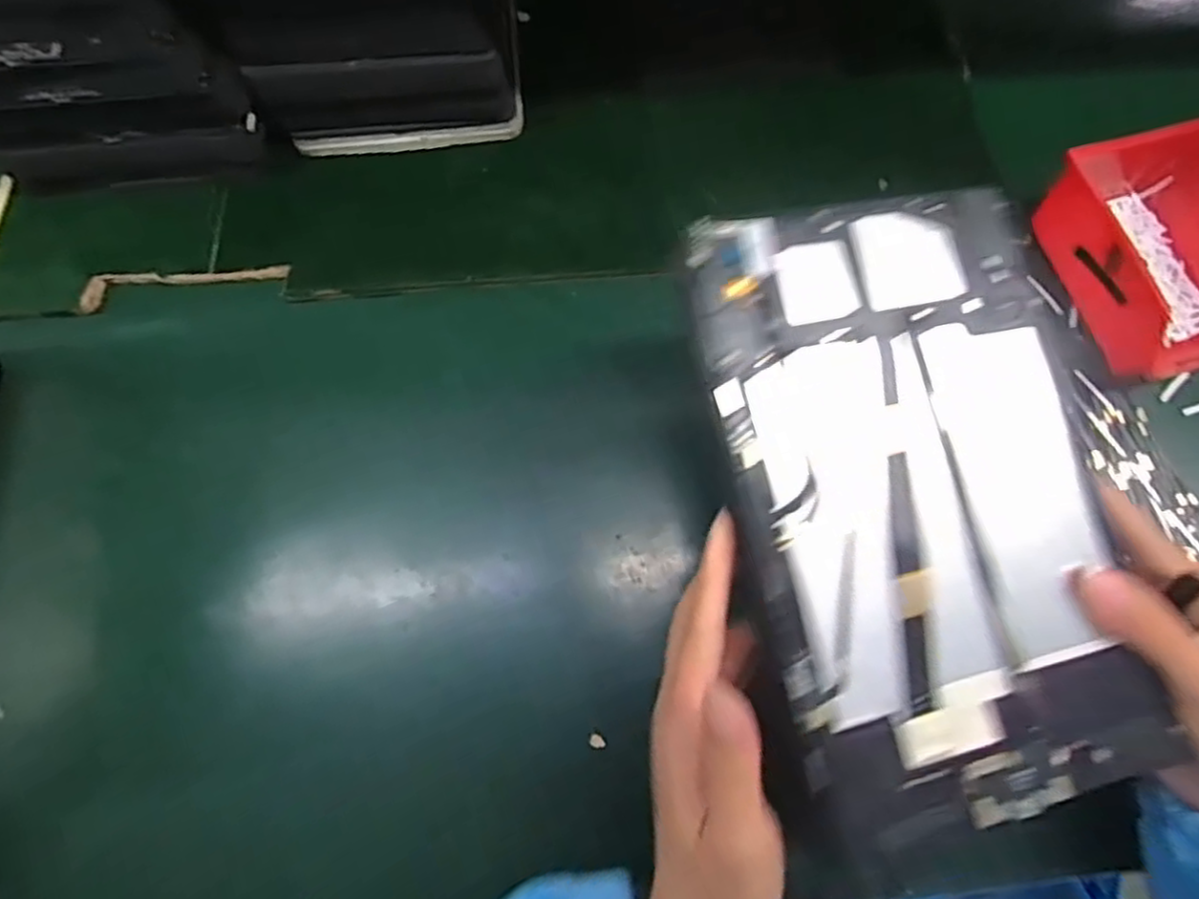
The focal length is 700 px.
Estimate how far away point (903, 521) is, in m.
0.276
